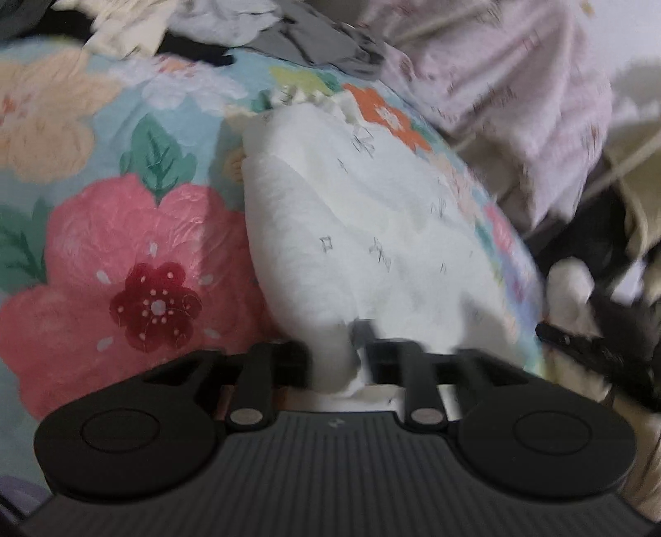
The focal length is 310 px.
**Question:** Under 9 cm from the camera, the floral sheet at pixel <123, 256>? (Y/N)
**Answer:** N

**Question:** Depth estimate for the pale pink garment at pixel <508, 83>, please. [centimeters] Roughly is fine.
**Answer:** 59 cm

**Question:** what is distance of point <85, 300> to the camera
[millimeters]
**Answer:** 106 mm

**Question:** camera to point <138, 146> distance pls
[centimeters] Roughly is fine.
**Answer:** 16 cm

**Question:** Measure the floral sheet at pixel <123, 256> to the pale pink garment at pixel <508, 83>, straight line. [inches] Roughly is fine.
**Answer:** 33 in

